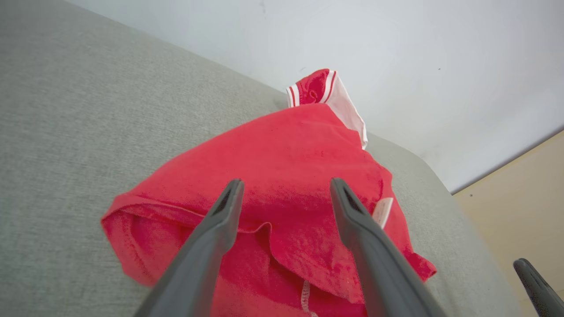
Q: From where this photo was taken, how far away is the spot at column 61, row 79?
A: 165mm
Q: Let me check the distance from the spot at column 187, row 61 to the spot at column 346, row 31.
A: 416mm
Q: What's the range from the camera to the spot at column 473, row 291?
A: 280mm
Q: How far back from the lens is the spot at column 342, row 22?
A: 502mm
